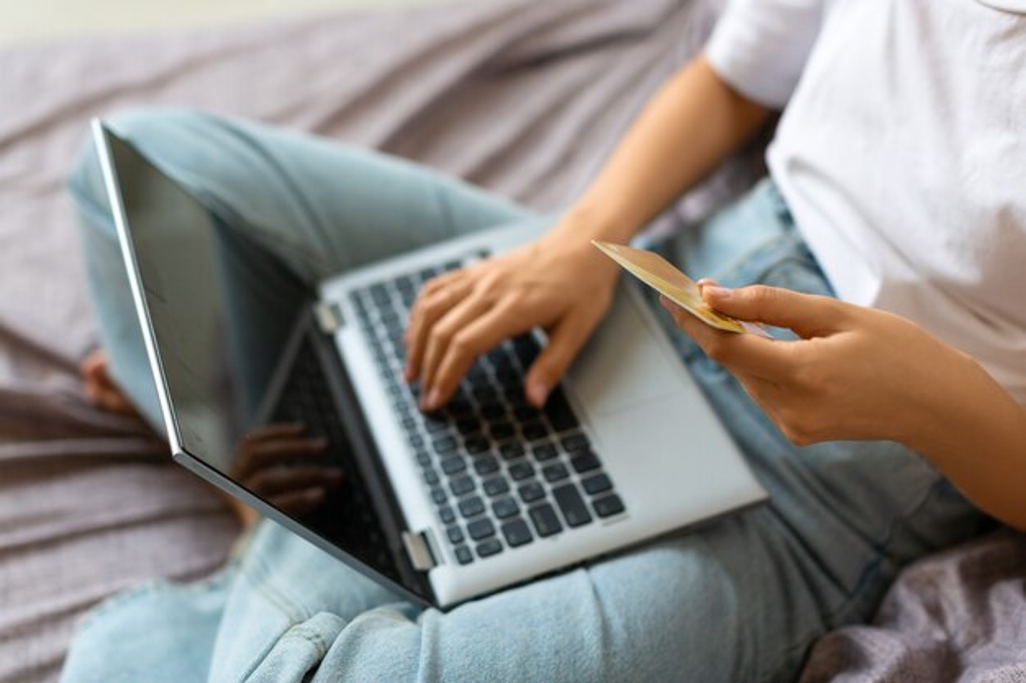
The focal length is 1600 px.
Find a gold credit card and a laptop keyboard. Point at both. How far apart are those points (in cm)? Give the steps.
Gold credit card: pixel (674, 285), depth ≈ 68.6 cm
Laptop keyboard: pixel (489, 439), depth ≈ 85.2 cm
Difference in the image plane ≈ 11.2 cm
Depth difference = 85.2 − 68.6 = 16.6 cm
Total distance = √(difference in the image plane² + depth difference²) = √(11.2² + 16.6²) = 20.0 cm
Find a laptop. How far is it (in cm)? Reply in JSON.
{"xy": [377, 431], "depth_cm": 87.3}
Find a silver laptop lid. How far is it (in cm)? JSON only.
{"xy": [238, 367], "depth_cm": 90.2}
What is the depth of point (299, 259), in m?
0.944
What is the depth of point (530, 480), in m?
0.833
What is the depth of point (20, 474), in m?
0.971
